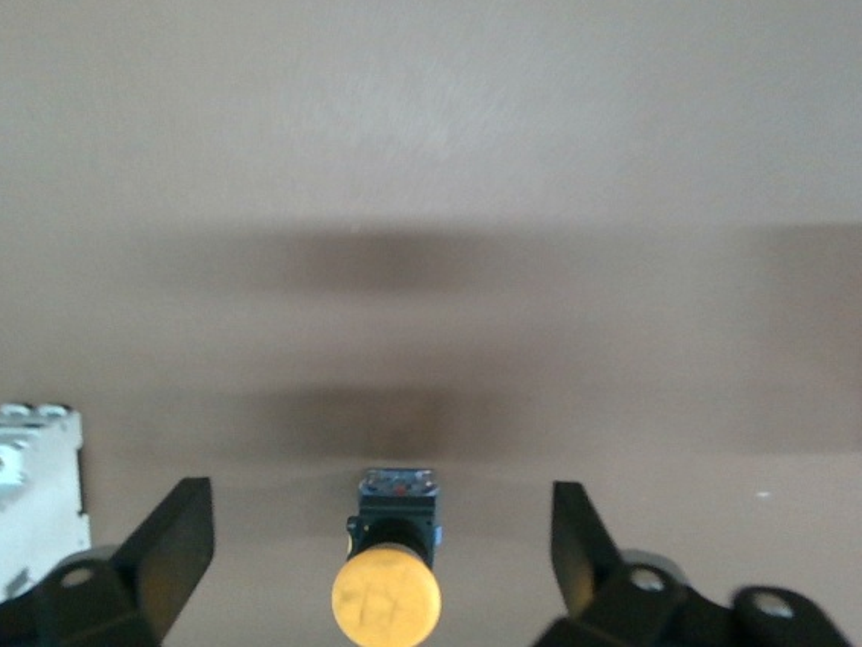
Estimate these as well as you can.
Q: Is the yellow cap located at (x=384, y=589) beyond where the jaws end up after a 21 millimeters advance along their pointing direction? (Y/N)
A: Y
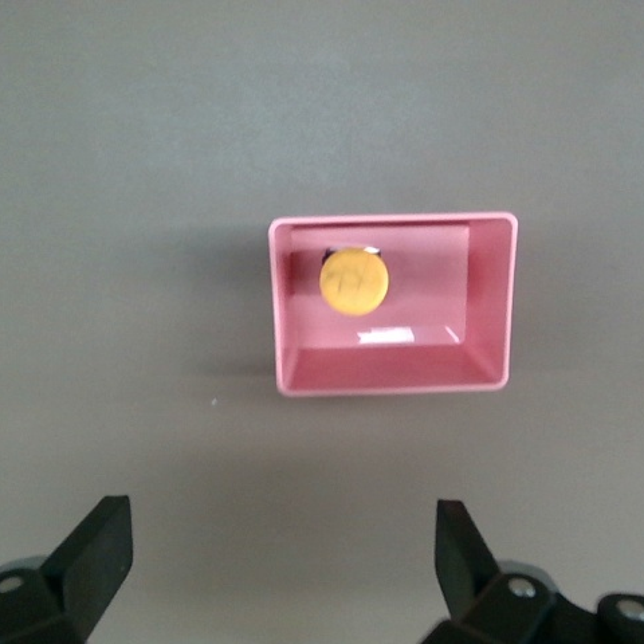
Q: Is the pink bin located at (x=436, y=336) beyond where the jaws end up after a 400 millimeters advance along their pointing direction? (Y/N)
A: N
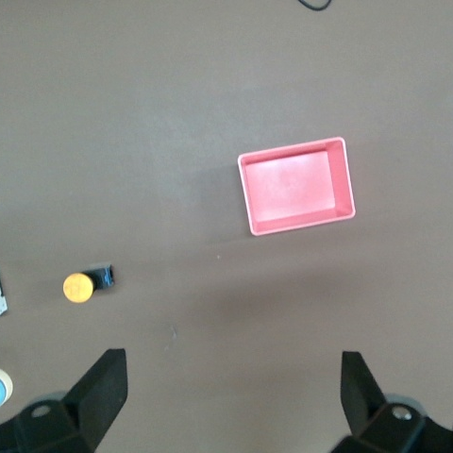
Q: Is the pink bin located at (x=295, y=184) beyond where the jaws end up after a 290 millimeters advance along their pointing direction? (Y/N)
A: Y
